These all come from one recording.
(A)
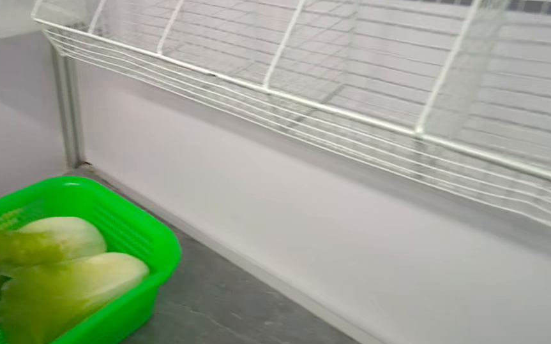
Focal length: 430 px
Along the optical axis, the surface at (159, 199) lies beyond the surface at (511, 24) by 33.0 cm.
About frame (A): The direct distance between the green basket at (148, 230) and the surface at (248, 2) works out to 27.4 cm.
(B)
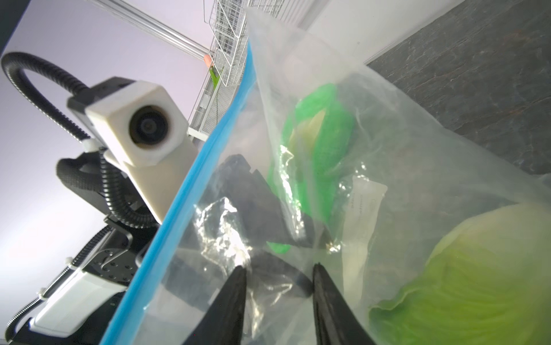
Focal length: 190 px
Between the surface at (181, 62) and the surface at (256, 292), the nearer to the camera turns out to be the surface at (256, 292).
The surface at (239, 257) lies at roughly 9.2 cm from the camera.
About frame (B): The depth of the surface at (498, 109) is 22.6 cm.
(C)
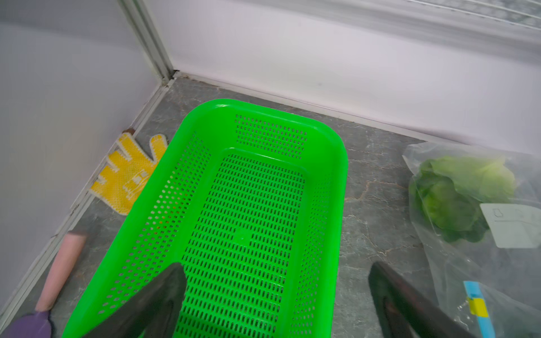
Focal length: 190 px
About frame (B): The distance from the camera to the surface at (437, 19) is 35.0 cm.
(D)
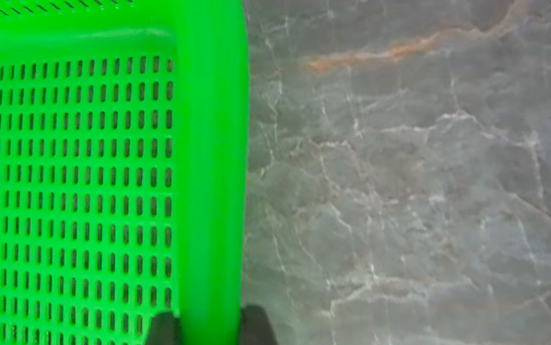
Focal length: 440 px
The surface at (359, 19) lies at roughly 19.0 cm from the camera.
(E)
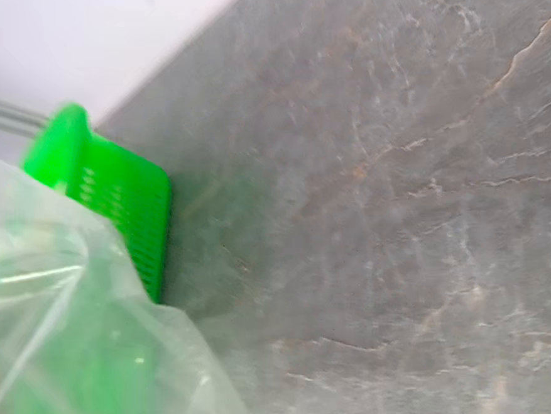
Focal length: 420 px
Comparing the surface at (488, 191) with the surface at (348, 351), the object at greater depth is the surface at (348, 351).
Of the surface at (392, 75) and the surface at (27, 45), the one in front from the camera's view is the surface at (392, 75).
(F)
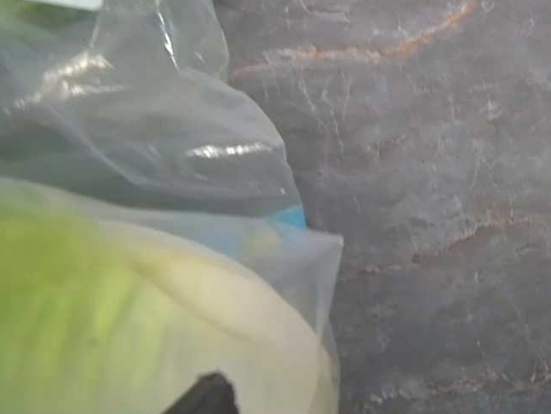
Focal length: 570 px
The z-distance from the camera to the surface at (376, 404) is 21.7 cm.
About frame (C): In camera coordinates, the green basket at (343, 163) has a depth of 28.4 cm.
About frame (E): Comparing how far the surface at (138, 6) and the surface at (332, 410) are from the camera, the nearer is the surface at (332, 410).
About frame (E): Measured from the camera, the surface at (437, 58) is 22.7 cm away.
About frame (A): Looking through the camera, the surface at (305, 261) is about 59.7 cm away.
